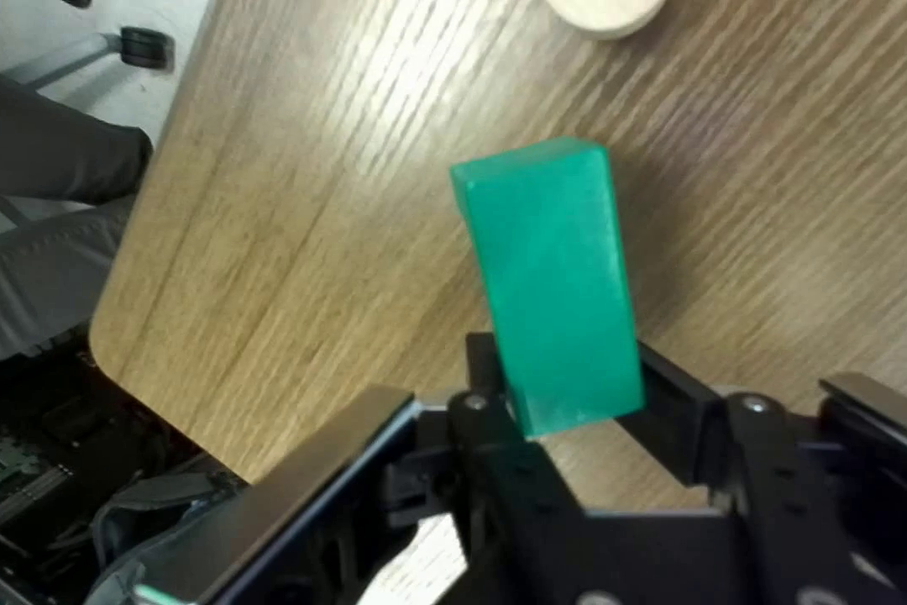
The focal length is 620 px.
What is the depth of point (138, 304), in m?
0.222
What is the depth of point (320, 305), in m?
0.202
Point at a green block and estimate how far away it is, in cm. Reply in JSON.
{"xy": [535, 194], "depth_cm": 12.7}
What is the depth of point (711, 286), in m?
0.166
